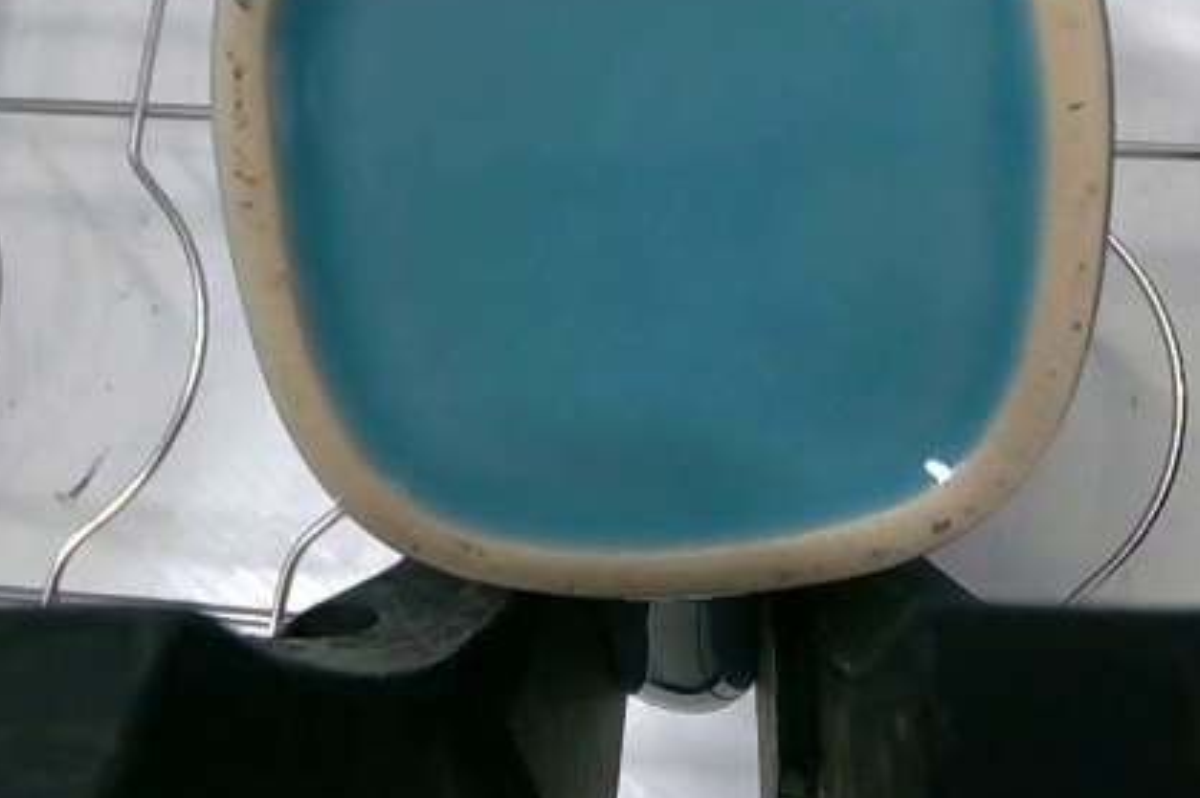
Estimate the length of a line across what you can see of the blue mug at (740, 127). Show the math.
Actual size ≈ 5.1 cm
Opposite edges: (216, 127), (1109, 127)
Size in the image = 1109 - 216 = 893 px
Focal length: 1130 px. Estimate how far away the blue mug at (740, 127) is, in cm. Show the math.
Depth = focal length × actual size / size in the image = 1130 × 5.1 / 893 = 6.5 cm
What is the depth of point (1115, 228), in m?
0.22
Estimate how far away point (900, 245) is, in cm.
6.7
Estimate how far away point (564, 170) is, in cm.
6.6
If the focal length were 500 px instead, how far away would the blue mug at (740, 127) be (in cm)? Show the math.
Depth = focal length × actual size / size in the image = 500 × 5.1 / 893 = 2.9 cm
